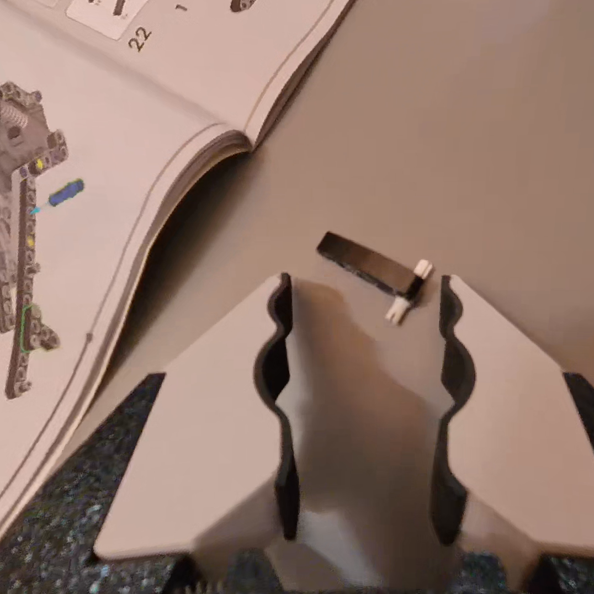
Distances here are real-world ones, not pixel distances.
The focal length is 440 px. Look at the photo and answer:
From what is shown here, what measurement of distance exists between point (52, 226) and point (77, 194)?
0.015 meters

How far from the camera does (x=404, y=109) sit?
165 millimetres

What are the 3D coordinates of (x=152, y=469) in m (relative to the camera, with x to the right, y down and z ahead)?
(-0.023, 0.029, 0.076)

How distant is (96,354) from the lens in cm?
16.2

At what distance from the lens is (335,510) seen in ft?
0.461

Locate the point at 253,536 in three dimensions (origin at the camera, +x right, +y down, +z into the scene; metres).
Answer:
(-0.006, 0.038, 0.069)

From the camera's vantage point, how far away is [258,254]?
0.167 m

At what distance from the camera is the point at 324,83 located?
17.6 centimetres

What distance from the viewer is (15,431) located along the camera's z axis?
0.563 ft

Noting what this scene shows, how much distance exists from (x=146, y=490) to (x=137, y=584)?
1.5 cm

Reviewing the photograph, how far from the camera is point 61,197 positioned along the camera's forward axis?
0.166 m

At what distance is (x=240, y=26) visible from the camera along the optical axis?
18.4cm

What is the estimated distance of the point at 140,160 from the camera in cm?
15.4

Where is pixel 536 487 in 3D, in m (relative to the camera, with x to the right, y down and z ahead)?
(0.038, 0.030, 0.063)
